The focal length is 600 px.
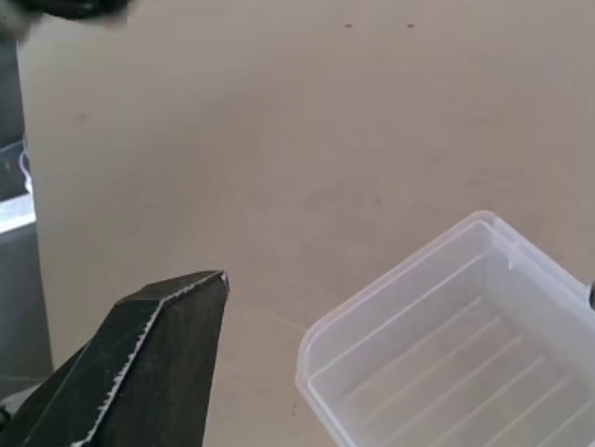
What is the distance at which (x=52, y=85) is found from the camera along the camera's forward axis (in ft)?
1.569

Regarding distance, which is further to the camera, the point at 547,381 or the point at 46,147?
the point at 46,147

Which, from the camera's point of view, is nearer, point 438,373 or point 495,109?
point 438,373

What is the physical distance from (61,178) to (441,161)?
24.1 cm

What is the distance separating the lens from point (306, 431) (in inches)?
9.92

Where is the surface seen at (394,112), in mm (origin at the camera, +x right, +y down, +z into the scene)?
(60, -68, 367)

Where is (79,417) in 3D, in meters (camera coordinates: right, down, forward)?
(-0.022, 0.020, 0.062)

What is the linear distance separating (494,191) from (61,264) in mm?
242

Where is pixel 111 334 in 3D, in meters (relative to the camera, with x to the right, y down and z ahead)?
(-0.022, 0.013, 0.073)

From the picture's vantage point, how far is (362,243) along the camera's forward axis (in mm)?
309

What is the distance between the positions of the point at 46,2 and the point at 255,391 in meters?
0.177

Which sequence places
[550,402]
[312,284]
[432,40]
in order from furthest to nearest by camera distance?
1. [432,40]
2. [312,284]
3. [550,402]

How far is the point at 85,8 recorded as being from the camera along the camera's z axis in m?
0.236

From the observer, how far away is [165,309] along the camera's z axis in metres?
0.079

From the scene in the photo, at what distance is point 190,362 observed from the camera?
3.41 inches

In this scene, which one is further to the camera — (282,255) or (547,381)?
(282,255)

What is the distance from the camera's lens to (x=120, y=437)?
64 millimetres

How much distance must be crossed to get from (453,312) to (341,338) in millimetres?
53

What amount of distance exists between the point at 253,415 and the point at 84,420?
0.210 meters

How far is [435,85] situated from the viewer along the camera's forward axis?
1.226 ft

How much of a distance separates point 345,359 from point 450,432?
57 mm

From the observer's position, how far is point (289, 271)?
12.13 inches

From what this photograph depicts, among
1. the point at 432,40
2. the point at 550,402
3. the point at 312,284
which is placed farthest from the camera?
the point at 432,40
